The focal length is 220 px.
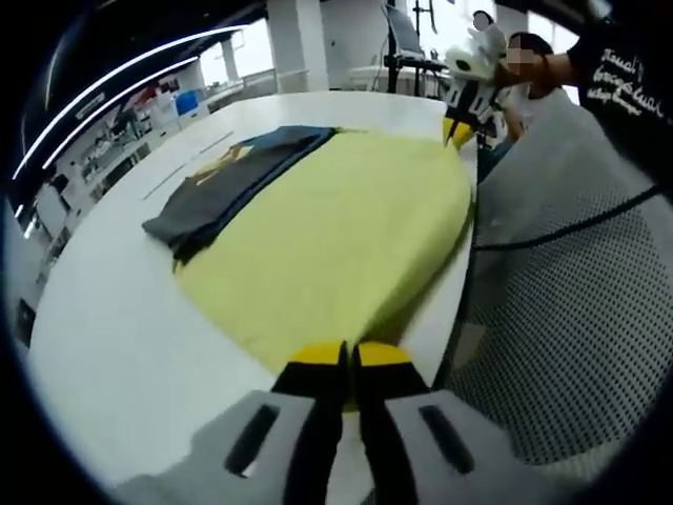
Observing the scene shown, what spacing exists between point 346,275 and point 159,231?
0.278 m

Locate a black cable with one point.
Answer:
(557, 235)

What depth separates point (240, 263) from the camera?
0.191 metres

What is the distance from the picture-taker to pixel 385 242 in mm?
186

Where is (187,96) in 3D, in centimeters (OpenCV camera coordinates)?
(-176.4, -169.5, 153.6)

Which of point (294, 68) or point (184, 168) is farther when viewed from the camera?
point (294, 68)

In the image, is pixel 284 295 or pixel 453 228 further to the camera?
pixel 453 228

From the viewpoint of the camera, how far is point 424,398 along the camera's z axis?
6.0cm

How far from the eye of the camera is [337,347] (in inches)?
3.99

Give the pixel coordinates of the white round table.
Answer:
(105, 337)

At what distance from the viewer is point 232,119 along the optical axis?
618mm

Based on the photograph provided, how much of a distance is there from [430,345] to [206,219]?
25.9 cm

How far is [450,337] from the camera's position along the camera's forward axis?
0.454ft

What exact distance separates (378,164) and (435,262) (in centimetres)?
16.6

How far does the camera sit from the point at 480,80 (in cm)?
20.6

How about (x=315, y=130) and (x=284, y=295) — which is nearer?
(x=284, y=295)

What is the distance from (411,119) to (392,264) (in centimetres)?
40.4

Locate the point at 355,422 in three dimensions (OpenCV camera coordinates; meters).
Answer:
(0.006, 0.107, 0.107)

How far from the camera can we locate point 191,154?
439 mm
